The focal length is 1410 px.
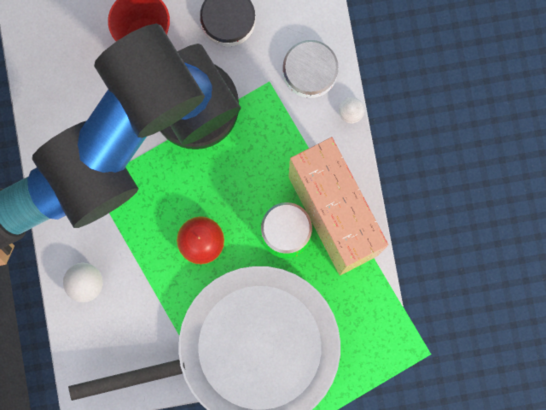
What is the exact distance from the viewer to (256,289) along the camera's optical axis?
2142mm

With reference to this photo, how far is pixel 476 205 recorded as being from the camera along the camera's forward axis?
3.05 meters

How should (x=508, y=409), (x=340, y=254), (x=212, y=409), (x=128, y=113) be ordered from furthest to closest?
(x=508, y=409) → (x=212, y=409) → (x=340, y=254) → (x=128, y=113)

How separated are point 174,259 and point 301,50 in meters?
0.37

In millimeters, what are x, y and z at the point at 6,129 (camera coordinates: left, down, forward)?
(579, -164, 3068)

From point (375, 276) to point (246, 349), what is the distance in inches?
8.90

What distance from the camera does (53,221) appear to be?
2159mm

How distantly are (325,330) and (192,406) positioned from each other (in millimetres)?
948

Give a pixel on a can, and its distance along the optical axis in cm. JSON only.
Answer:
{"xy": [286, 230], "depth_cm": 204.5}

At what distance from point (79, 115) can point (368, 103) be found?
1.03 m

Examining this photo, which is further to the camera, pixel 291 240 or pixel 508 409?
pixel 508 409

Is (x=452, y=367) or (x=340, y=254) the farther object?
(x=452, y=367)

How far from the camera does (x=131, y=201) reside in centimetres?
216.1

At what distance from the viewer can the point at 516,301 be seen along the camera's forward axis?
3.02 meters

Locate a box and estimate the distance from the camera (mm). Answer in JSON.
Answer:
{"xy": [336, 206], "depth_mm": 1949}

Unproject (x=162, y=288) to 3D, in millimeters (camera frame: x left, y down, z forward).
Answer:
(168, 126, 2146)

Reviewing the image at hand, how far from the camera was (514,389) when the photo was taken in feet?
9.86

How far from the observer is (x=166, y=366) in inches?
82.14

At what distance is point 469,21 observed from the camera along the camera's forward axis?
309.3 cm
